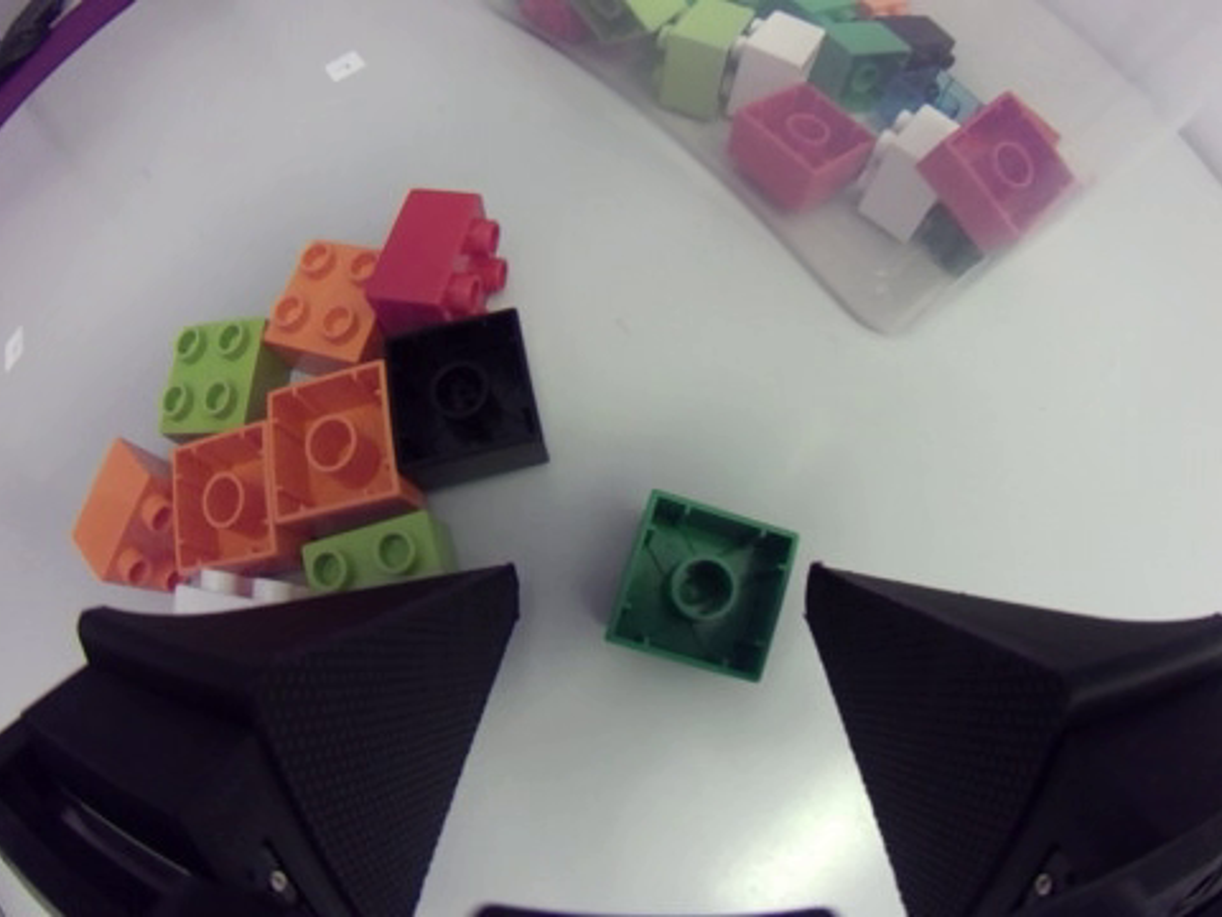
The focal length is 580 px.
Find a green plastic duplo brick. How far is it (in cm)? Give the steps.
Position in the image: (706, 571)
Edges: (626, 564), (780, 608)
Span in pixels = √((780 - 626)² + (608 - 564)²) = 160 px
Real span ≈ 3.3 cm
Distance from the camera = focal length · real span / span in pixels = 580 · 3.3 / 160 = 12.0 cm
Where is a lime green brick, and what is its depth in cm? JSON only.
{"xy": [696, 42], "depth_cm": 12.7}
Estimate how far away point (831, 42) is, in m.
0.095
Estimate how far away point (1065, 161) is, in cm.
7.4
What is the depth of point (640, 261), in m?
0.158
